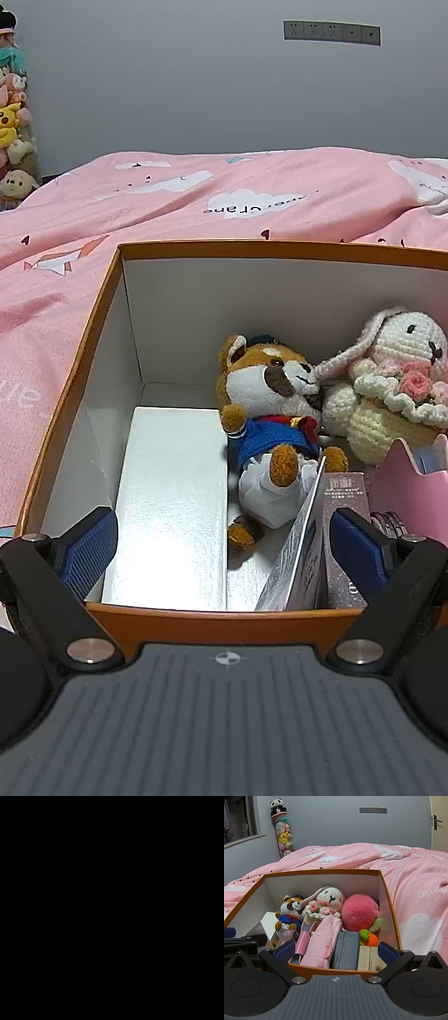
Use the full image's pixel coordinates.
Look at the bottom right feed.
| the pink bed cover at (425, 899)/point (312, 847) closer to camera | The pink bed cover at (425, 899). |
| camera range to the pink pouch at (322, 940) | 17.0 cm. |
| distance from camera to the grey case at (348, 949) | 17.0 cm. |
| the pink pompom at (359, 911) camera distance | 25.5 cm. |
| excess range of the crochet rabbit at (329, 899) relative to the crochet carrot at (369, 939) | 4.0 cm. |
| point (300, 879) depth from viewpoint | 30.2 cm. |
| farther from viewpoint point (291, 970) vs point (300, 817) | Point (300, 817). |
